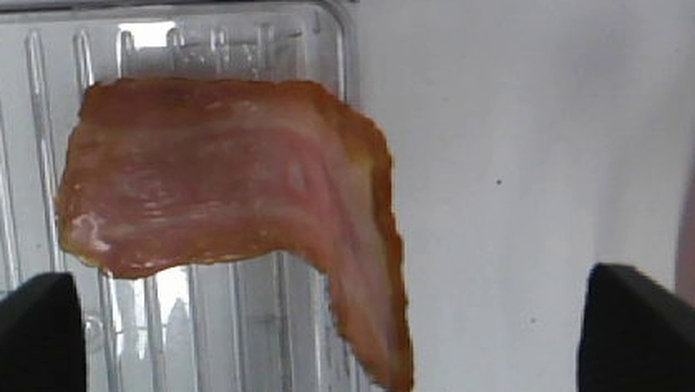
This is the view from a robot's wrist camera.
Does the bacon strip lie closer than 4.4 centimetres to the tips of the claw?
No.
